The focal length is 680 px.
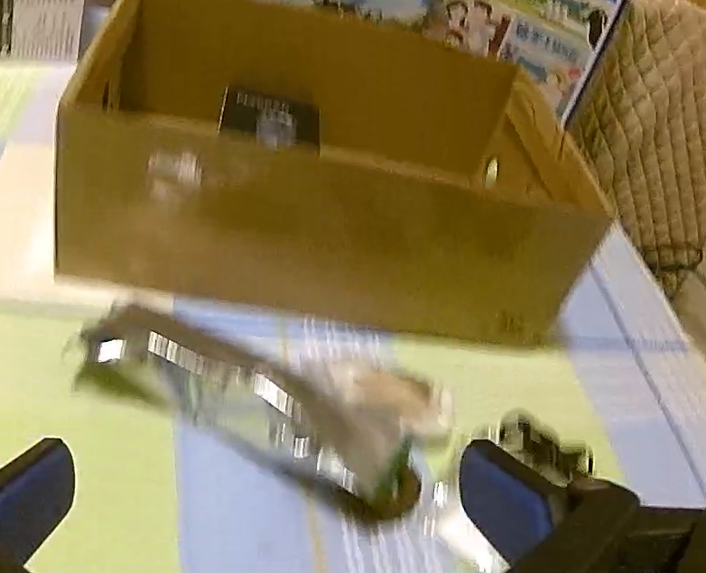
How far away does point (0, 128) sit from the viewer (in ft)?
1.573

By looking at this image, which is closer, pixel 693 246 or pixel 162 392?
pixel 162 392

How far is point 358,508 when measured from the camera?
13.68 inches

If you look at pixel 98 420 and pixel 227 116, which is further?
pixel 227 116

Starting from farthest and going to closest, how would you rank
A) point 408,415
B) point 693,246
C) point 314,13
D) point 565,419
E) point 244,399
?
point 693,246
point 314,13
point 565,419
point 408,415
point 244,399

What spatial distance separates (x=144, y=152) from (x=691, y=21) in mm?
796

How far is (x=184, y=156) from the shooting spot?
0.338 meters

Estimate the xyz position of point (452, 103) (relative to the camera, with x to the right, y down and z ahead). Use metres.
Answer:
(0.088, -0.156, 0.561)

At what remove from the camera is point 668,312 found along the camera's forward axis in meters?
0.578

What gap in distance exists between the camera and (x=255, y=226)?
375 millimetres

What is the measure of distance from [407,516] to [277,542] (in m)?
0.075

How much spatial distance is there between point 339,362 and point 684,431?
29.3cm

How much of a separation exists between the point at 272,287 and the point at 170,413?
10.3cm

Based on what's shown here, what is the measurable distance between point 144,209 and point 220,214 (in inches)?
1.68

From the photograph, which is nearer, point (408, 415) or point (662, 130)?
point (408, 415)

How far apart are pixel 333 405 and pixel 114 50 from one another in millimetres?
283

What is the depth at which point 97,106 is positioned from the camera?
1.279 ft

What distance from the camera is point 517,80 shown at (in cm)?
54.2

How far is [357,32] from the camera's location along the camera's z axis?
50.9cm

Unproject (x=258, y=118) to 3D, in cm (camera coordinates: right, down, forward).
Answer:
(-7.2, -13.1, 50.9)

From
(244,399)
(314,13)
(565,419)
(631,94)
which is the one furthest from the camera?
(631,94)

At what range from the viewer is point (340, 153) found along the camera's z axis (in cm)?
58.7

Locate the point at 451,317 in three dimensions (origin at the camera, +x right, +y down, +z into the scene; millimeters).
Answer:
(66, 20, 444)
